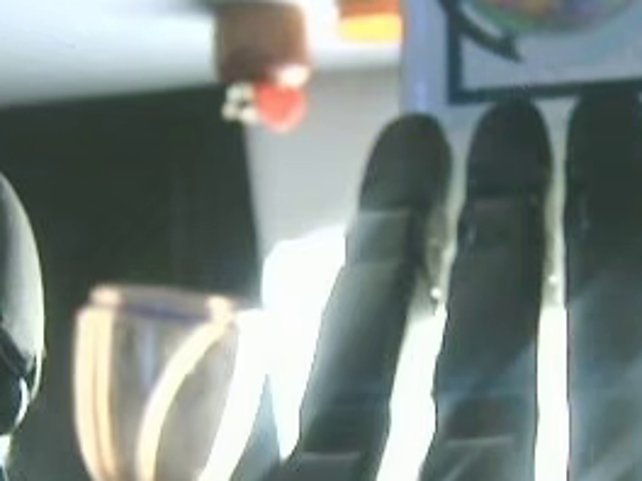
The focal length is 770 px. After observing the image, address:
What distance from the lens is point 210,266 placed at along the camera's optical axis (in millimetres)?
849

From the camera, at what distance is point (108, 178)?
887 mm

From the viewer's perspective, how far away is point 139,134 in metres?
0.871

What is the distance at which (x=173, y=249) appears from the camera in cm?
86.4

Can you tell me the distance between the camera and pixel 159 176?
867 millimetres

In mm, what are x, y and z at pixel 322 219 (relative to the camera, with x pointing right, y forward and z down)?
(2, 804, -20)

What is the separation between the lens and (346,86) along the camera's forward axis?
77.8 cm

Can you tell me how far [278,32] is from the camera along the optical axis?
53.4cm

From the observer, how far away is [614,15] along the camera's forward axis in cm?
18.9

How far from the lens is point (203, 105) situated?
841 mm
